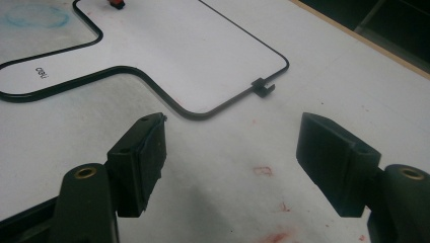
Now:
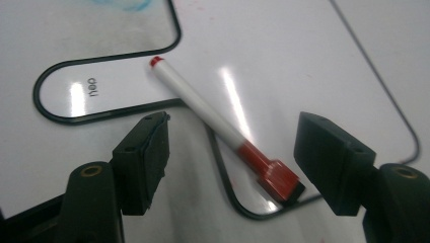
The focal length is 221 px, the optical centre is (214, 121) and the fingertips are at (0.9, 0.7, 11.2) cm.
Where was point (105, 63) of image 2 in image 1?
[47, 57]
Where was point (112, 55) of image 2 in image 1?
[49, 52]
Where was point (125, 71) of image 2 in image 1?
[66, 59]
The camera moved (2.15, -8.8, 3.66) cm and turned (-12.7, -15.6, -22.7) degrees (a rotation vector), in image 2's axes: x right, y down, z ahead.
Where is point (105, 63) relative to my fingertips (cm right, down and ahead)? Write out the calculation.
In image 1: (47, 57)
Lens distortion: small
Corrected for the turn = (47, 57) rotated by (12.7, 15.6, 22.7) degrees = (157, -35)
Shift in y = -35 − 63 = -98 px
Pixels from centre = -35 − 121 = -156 px
Depth = (focal length × move down − pixels from centre × move ahead) ÷ shift = (221 × (-8.8) − (-156) × 3.66) ÷ (-98) = (-1944.8 − (-570.96)) ÷ (-98) = -1373.84 ÷ (-98) = 14.0 cm
Right of the camera = (x − centre x) × depth ÷ focal length = (105 − 214) × 14.0 ÷ 221 = -6.9 cm
Down from the camera = (y − centre y) × depth ÷ focal length = (63 − 121) × 14.0 ÷ 221 = -3.7 cm
From the fingertips = (right, down, depth) − fingertips = (-6.9, -3.7, 14.0) − (0.9, 0.7, 11.2) = (-7.8, -4.4, 2.8) cm
Between the fingers? no
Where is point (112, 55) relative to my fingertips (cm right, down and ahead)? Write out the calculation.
In image 1: (49, 52)
Lens distortion: small
Corrected for the turn = (49, 52) rotated by (12.7, 15.6, 22.7) degrees = (160, -40)
Shift in y = -40 − 55 = -95 px
Pixels from centre = -40 − 121 = -161 px
Depth = (focal length × move down − pixels from centre × move ahead) ÷ shift = (221 × (-8.8) − (-161) × 3.66) ÷ (-95) = (-1944.8 − (-589.26)) ÷ (-95) = -1355.54 ÷ (-95) = 14.3 cm
Right of the camera = (x − centre x) × depth ÷ focal length = (112 − 214) × 14.3 ÷ 221 = -6.6 cm
Down from the camera = (y − centre y) × depth ÷ focal length = (55 − 121) × 14.3 ÷ 221 = -4.3 cm
From the fingertips = (right, down, depth) − fingertips = (-6.6, -4.3, 14.3) − (0.9, 0.7, 11.2) = (-7.5, -5.0, 3.1) cm
Between the fingers? no
